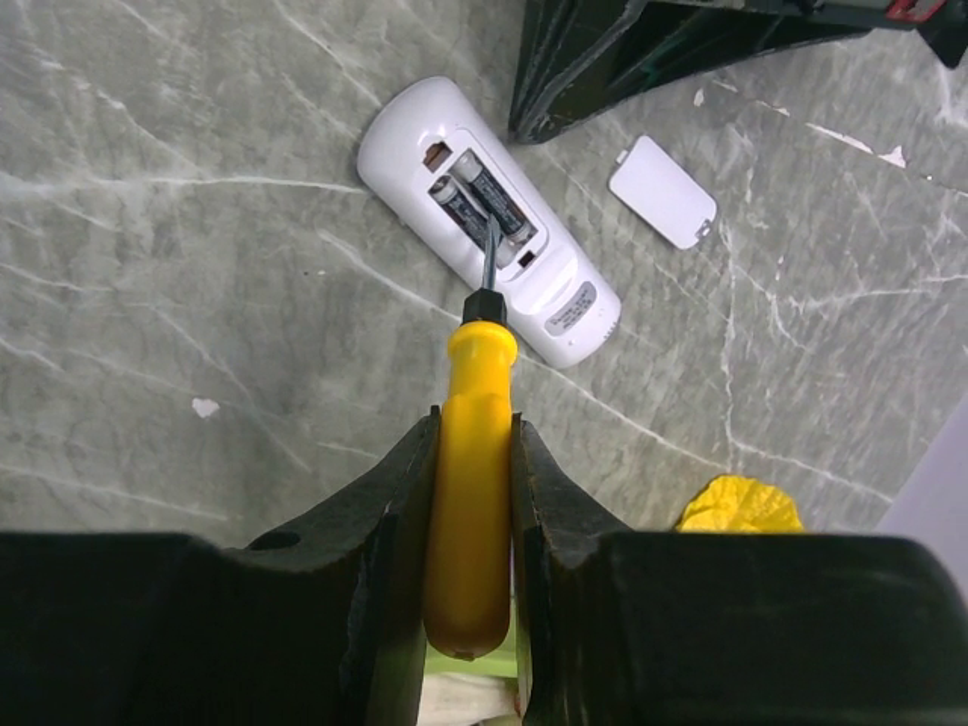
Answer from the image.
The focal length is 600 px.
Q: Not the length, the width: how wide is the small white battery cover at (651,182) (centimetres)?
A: 2.8
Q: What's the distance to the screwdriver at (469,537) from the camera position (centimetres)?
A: 11.4
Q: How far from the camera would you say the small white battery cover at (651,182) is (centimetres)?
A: 26.7
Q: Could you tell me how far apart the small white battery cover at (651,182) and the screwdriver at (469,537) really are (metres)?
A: 0.204
